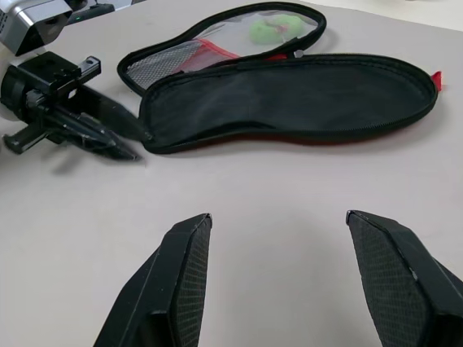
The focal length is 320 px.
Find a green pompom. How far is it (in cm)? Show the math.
Position in the image: (277, 30)
Opposite edges: (250, 31), (304, 27)
Span in pixels = √((304 - 250)² + (31 - 27)²) = 54 px
Physical span ≈ 7.3 cm
Distance = focal length × physical span / span in pixels = 320 × 7.3 / 54 = 43.3 cm
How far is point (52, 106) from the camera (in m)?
0.263
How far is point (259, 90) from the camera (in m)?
0.325
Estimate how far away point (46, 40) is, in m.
0.254
